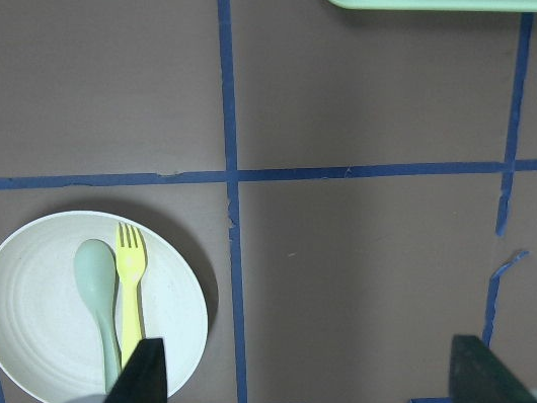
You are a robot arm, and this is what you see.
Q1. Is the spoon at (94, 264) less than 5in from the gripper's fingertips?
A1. Nope

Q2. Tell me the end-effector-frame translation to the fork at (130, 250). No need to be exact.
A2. 14cm left, 3cm down, 25cm forward

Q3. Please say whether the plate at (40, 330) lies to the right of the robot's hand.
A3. Nope

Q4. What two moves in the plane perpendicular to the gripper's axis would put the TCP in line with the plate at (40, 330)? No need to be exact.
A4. 24cm left, 11cm down

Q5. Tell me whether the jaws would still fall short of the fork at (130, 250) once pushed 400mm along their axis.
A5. Nope

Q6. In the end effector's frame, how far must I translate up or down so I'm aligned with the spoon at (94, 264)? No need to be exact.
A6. 4cm down

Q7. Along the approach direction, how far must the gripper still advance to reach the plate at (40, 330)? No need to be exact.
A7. Approximately 26cm

